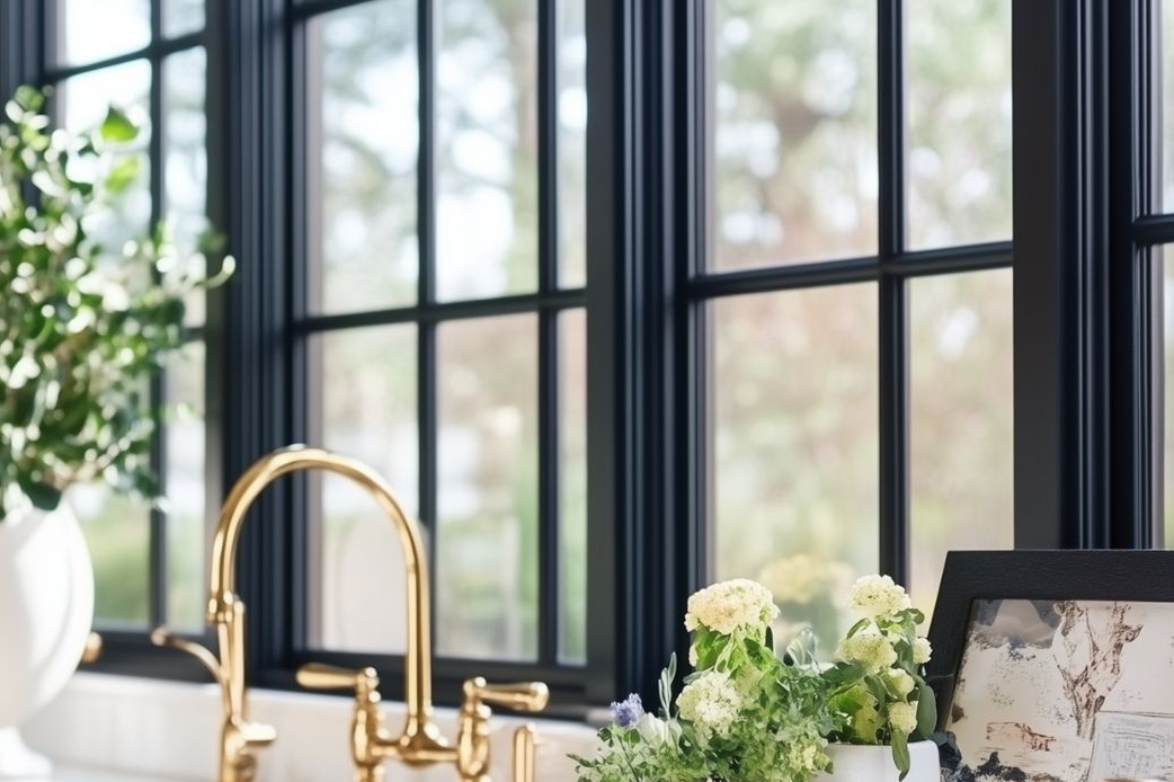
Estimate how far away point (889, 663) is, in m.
1.782
